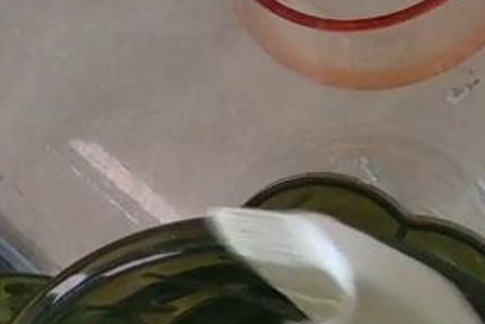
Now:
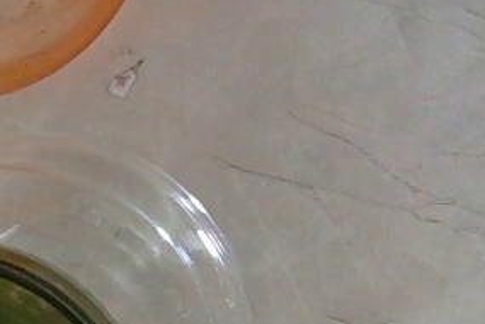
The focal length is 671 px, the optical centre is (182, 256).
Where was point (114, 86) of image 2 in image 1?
[450, 95]
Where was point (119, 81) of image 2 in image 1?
[455, 92]
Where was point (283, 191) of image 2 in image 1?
out of view
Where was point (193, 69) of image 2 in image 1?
out of view
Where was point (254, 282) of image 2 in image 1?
out of view
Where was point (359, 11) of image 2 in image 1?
out of view
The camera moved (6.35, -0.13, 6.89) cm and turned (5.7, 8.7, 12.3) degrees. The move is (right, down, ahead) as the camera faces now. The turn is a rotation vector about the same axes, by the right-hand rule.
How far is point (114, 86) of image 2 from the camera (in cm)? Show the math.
Same point in image 1: (450, 95)
Lens distortion: small
Corrected for the turn = (450, 95) rotated by (-5.7, -8.7, -12.3) degrees = (304, 130)
Parallax in x = 304 - 114 = 190 px
Pixels from centre = 304 - 182 = 122 px
Depth = (focal length · move right - pixels from centre · move ahead) / parallax = (671 · 6.35 - 122 · 6.89) / 190 = (4260.85 - 840.58) / 190 = 3420.27 / 190 = 18.0 cm
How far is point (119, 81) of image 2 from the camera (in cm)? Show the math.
Same point in image 1: (455, 92)
Lens distortion: small
Corrected for the turn = (455, 92) rotated by (-5.7, -8.7, -12.3) degrees = (308, 126)
Parallax in x = 308 - 119 = 189 px
Pixels from centre = 308 - 182 = 126 px
Depth = (focal length · move right - pixels from centre · move ahead) / parallax = (671 · 6.35 - 126 · 6.89) / 189 = (4260.85 - 868.14) / 189 = 3392.71 / 189 = 18.0 cm
